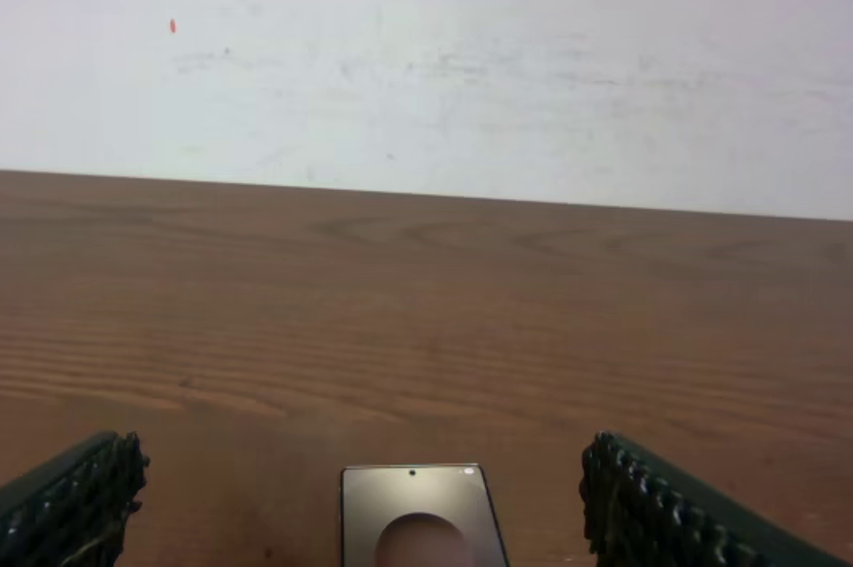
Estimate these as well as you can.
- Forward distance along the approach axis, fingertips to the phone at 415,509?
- About 110 mm.
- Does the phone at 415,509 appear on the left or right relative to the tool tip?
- Right.
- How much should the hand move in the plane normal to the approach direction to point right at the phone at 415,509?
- Right: 26 mm, down: 144 mm.
